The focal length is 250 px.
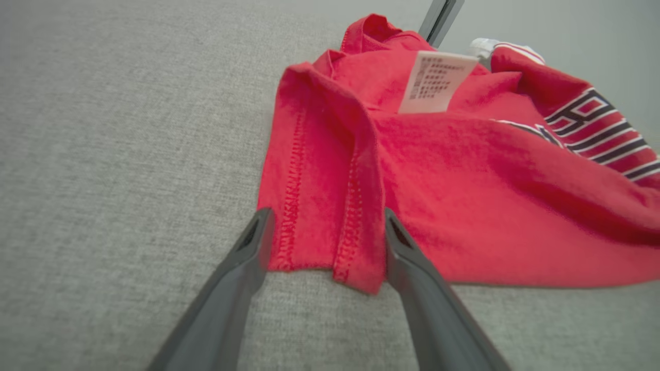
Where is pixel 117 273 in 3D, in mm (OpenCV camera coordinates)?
(-70, 25, 79)

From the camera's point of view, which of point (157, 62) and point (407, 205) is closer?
point (407, 205)

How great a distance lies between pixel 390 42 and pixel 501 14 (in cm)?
58.0

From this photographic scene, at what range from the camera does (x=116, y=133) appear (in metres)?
0.108

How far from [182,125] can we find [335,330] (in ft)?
0.372

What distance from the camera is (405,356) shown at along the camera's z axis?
8.9 centimetres

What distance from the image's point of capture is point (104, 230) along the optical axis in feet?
0.278

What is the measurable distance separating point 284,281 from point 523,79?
10.38 inches

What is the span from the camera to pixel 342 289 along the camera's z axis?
0.096 metres

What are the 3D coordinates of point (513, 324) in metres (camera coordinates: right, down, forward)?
(0.079, 0.056, 0.106)

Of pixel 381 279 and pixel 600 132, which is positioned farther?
pixel 600 132

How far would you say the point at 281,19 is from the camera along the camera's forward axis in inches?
9.08

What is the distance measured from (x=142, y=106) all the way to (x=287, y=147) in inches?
2.94

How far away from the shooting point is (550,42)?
600mm

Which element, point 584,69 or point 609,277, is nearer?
point 609,277

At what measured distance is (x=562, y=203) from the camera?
13.4 centimetres

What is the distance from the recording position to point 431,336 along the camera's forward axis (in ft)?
0.198

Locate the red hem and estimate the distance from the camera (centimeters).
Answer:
(323, 226), 10.6 centimeters
